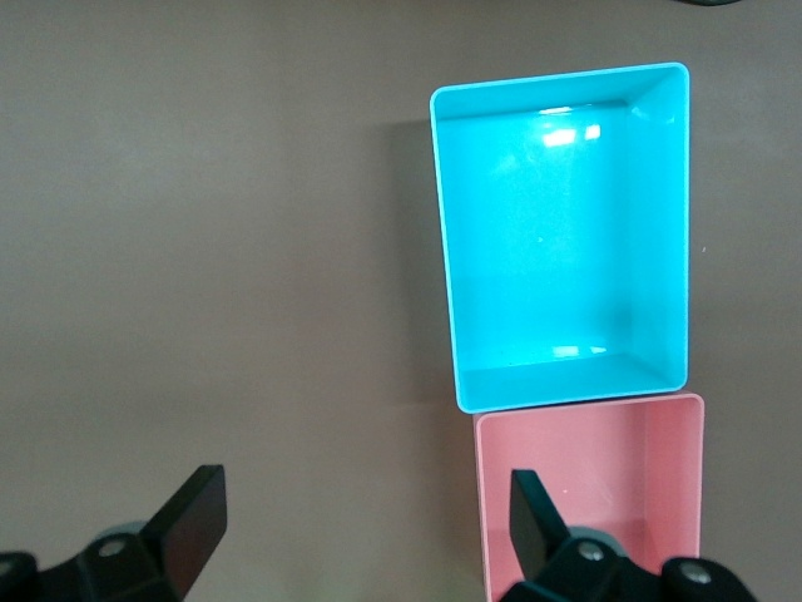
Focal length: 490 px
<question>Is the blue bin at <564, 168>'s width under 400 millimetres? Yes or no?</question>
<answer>yes</answer>
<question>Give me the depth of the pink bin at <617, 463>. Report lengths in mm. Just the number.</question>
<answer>623</answer>
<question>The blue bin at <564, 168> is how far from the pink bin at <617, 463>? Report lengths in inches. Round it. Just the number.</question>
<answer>15</answer>
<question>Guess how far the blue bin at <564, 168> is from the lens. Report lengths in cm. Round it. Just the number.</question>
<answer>56</answer>
